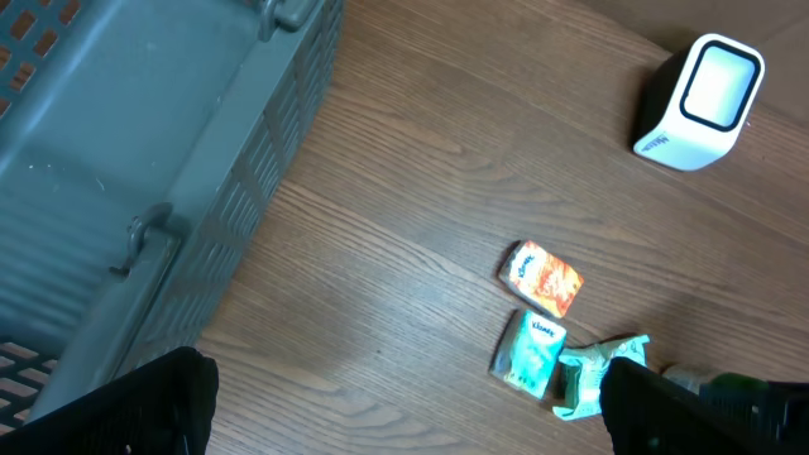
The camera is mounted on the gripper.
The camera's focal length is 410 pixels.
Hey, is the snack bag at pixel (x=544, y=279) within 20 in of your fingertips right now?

Yes

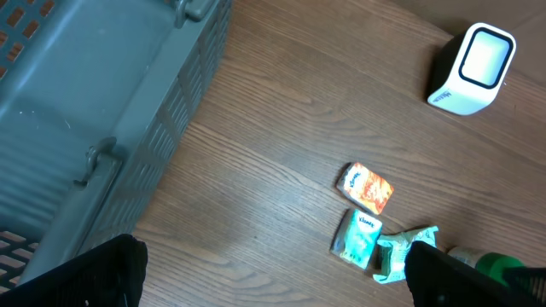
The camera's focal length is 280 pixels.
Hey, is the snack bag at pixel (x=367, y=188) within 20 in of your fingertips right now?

Yes

